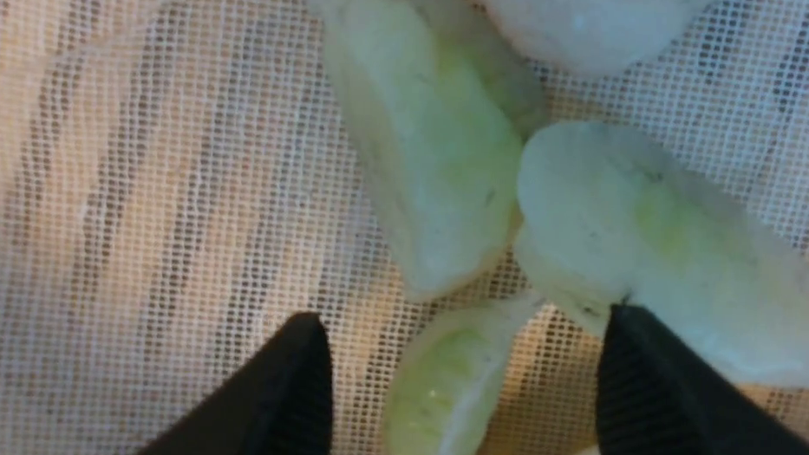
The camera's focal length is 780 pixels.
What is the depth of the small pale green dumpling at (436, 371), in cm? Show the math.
Real size ≈ 2.0 cm
Opposite edges: (402, 356), (499, 398)
Apparent size = √((499 − 402)² + (398 − 356)²) = 106 px
Depth = focal length × real size ÷ apparent size = 780 × 2.0 ÷ 106 = 14.7 cm
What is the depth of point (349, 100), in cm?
12.6
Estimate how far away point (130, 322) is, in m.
0.155
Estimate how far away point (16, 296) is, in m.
0.153
